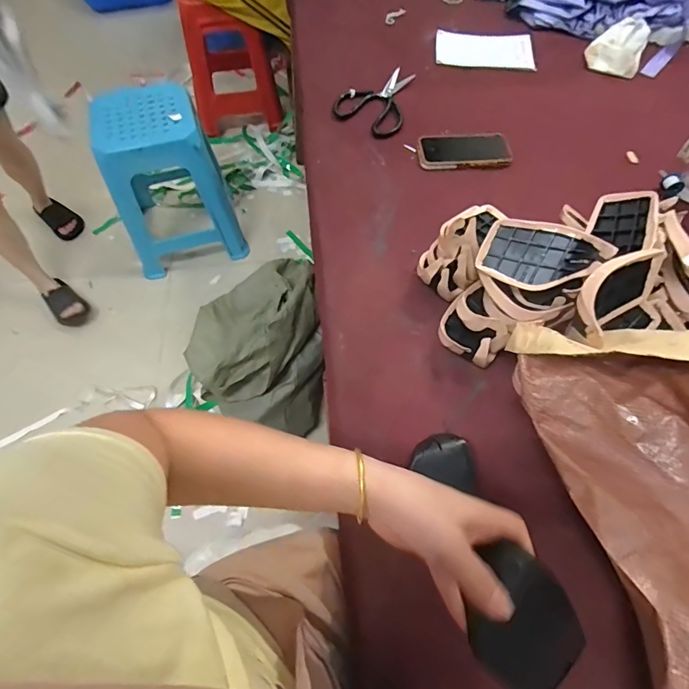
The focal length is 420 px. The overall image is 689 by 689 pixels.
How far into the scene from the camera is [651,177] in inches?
30.13

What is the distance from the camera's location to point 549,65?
2.956 ft

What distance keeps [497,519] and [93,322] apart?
1.525 m

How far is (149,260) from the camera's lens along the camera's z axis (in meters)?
1.465

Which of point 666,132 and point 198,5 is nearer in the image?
point 666,132

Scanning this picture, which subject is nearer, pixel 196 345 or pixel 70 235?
pixel 196 345

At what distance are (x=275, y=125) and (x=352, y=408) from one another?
1.705 metres

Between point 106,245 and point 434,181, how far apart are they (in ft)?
4.479

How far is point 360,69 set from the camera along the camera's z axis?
0.872 m

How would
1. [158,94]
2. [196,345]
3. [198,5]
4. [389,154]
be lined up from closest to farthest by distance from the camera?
[389,154], [196,345], [158,94], [198,5]

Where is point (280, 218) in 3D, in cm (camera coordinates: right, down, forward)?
(-25.8, -50.6, 168.9)

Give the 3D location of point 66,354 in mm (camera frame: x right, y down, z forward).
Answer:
(-972, 35, 1454)

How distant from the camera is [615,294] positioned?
1.635 feet

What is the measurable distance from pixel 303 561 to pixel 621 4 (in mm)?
1271

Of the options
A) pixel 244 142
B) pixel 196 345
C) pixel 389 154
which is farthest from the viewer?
pixel 244 142

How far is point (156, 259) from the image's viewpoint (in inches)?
58.01

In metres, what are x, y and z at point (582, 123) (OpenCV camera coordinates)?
(0.471, -0.436, 0.831)

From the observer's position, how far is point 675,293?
530 mm

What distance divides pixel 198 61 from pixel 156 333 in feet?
3.636

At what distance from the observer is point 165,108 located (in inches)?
48.35

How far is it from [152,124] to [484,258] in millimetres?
1112

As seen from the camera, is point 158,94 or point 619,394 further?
point 158,94

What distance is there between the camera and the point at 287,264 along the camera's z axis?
44.94 inches
